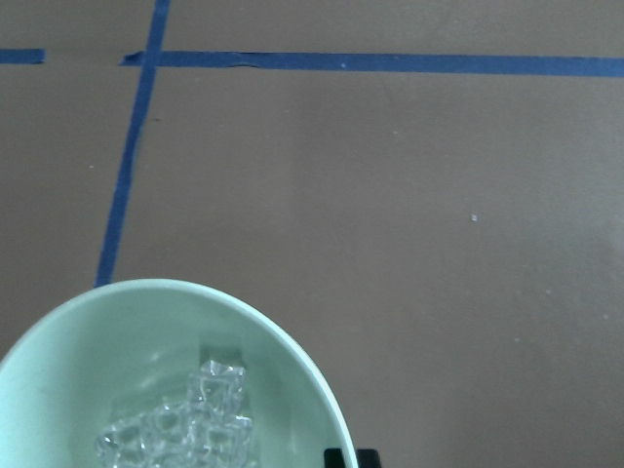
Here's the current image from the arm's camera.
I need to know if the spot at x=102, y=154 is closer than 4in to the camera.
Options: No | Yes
No
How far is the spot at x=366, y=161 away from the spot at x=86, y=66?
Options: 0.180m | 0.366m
0.180m
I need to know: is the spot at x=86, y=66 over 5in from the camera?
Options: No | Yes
Yes
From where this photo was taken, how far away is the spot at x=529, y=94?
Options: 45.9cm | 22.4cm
22.4cm
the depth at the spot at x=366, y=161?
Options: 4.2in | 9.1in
9.1in
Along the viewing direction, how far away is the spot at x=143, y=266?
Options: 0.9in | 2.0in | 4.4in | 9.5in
9.5in
